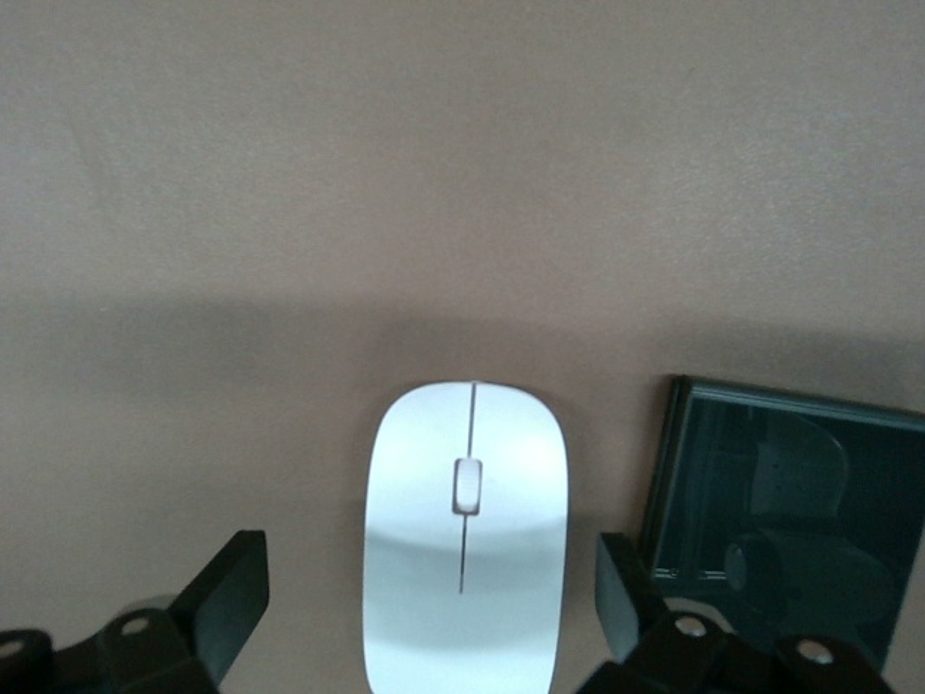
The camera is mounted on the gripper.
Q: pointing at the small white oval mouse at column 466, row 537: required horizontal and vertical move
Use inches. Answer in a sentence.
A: In the wrist camera view, aligning the jaws with the small white oval mouse at column 466, row 537 takes a move of 0.4 inches to the right and 0.5 inches up.
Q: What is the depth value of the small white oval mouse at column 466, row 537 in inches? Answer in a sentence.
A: The depth of the small white oval mouse at column 466, row 537 is 6.0 inches.
